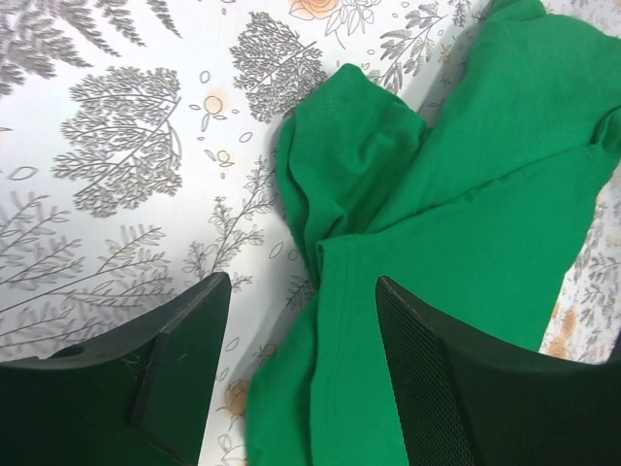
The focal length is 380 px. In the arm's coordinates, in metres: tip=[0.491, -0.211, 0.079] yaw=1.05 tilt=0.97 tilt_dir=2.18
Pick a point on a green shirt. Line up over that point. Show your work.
Green shirt: pixel (471, 209)
Going straight down, the gripper lands at: (238, 266)
Offset right in the picture ~ 0.177 m
Offset up in the picture ~ 0.035 m
Picture right, in the arm's axes = (cos(yaw), sin(yaw)) = (cos(1.05), sin(1.05)) = (0.498, 0.867)
Picture up, in the arm's axes = (-sin(yaw), cos(yaw)) = (-0.867, 0.498)
Move = offset right * picture right + offset up * picture up = 0.177 * (0.498, 0.867) + 0.035 * (-0.867, 0.498) = (0.058, 0.171) m
New position = tip + move = (0.491, -0.211) + (0.058, 0.171) = (0.549, -0.040) m
Distance to move = sqrt(0.058**2 + 0.171**2) = 0.181 m
Lined up before the move (within 0.02 m)? 0.181 >= 0.02, so no
